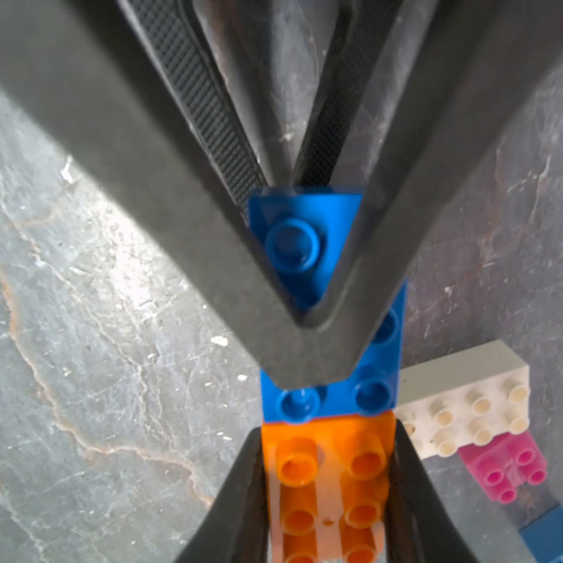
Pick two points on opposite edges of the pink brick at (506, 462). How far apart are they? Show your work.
Physical size ~ 2.9 cm
Edges: (476, 480), (536, 446)
Apparent size = sqrt((536 - 476)**2 + (480 - 446)**2) = 69 px
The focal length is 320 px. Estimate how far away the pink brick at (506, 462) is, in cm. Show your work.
Distance from the camera = focal length * physical size / apparent size = 320 * 2.9 / 69 = 13.4 cm
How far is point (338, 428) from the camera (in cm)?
7.8
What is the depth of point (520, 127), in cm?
11.0
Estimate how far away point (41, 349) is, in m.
0.115
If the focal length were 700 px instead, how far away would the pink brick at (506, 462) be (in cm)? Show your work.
Distance from the camera = focal length * physical size / apparent size = 700 * 2.9 / 69 = 29.4 cm
